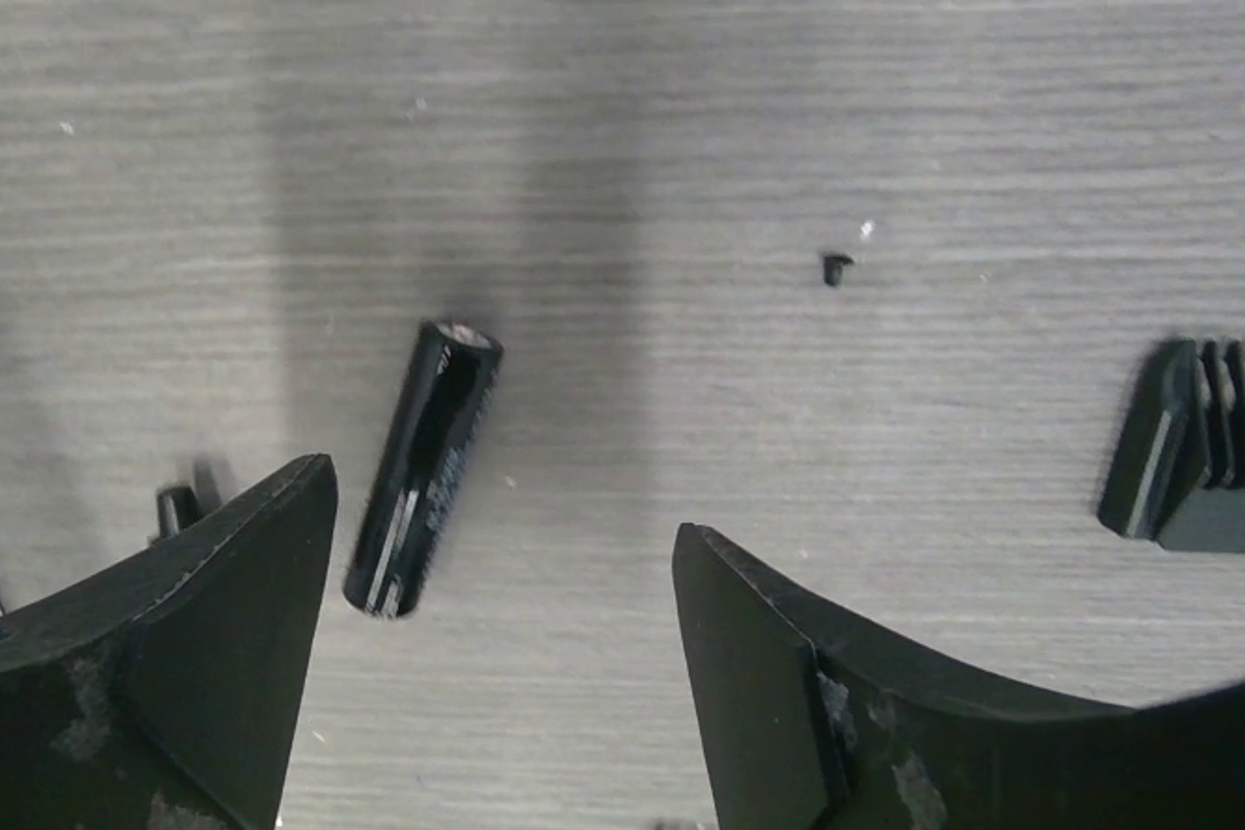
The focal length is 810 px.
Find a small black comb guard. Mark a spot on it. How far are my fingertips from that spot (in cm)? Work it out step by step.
Where the fingertips would meet: pixel (494, 541), depth ≈ 14.9 cm
Small black comb guard: pixel (1199, 494), depth ≈ 16.4 cm
Ahead = object depth - fingertip depth = 16.4 - 14.9 = 1.5 cm
Right of the fingertips ≈ 14.5 cm
Down from the fingertips ≈ -0.8 cm
Total distance = √(ahead² + right² + down²) = √(1.5² + 14.5² + (-0.8)²) = 14.6 cm
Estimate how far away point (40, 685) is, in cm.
6.2
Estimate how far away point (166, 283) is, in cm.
17.5
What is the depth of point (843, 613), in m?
0.101
